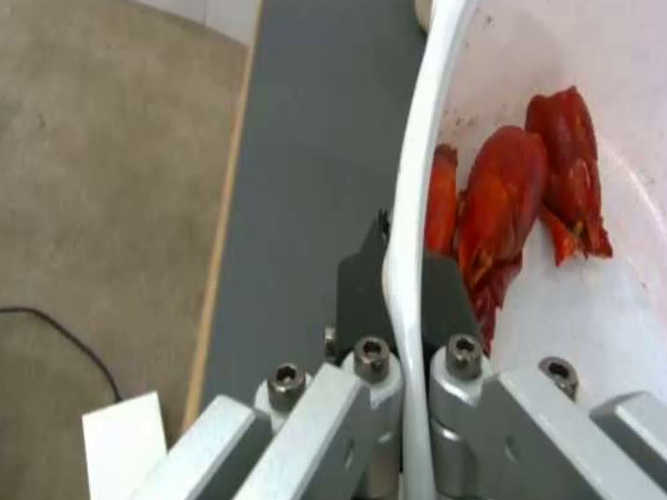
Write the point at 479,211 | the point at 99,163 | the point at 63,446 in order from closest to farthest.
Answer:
the point at 479,211, the point at 63,446, the point at 99,163

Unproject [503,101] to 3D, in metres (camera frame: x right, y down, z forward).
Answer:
(0.071, -0.047, 0.173)

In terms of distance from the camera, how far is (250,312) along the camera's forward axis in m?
0.24

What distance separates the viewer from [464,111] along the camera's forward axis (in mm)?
166

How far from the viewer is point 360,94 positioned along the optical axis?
1.152 ft

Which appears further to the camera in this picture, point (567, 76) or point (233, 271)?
point (233, 271)

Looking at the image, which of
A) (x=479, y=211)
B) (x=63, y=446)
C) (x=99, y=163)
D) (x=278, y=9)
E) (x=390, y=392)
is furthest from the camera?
(x=99, y=163)

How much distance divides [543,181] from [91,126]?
3.995 ft

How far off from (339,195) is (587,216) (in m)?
0.16

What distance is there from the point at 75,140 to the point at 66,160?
5.2cm

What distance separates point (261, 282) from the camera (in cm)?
24.9

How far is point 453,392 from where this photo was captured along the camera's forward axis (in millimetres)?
87

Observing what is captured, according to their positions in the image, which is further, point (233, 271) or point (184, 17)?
point (184, 17)

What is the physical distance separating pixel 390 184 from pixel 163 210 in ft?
2.96

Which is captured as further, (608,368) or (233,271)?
(233,271)

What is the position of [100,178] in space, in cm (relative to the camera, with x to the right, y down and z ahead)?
(-58.0, -13.4, 107.3)

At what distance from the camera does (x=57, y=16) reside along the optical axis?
4.055 ft

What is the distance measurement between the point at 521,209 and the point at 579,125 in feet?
0.13

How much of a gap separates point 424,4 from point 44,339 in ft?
2.91

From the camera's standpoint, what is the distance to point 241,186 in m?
0.27

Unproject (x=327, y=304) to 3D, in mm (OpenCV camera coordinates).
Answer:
(-4, 25, 258)

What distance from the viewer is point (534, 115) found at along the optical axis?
179 millimetres

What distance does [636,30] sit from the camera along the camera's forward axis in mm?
169
